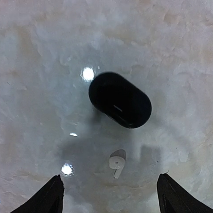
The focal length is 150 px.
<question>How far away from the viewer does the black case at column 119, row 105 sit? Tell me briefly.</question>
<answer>Around 5.4 in.</answer>
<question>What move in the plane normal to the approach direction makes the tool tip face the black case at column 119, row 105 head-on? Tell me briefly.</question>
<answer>You'd go 0.4 in right and 1.2 in up.</answer>
